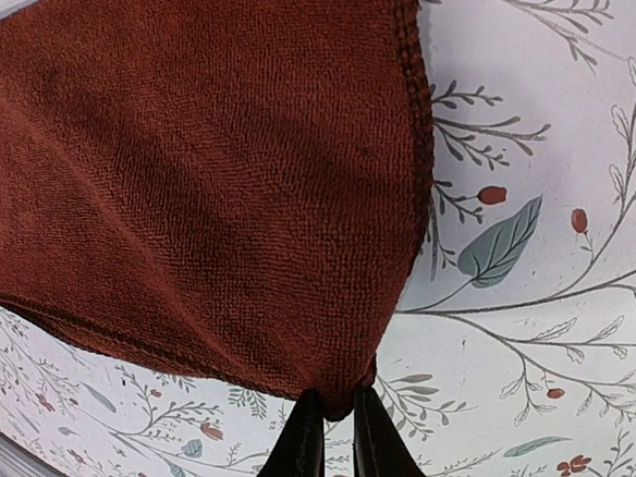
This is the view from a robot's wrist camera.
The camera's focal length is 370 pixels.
> How far does the red towel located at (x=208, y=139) sit to either side of the jaws?
(A) left: 3.6 cm (B) right: 3.6 cm
A
> How far ahead of your fingertips is the red towel, counting only the way the gripper faces?
(A) 6.3 cm (B) 3.6 cm
B
> In the gripper's frame of reference, is the red towel up or down from the jaws' axis, and how much?
(A) down: 6.4 cm (B) up: 6.4 cm
B
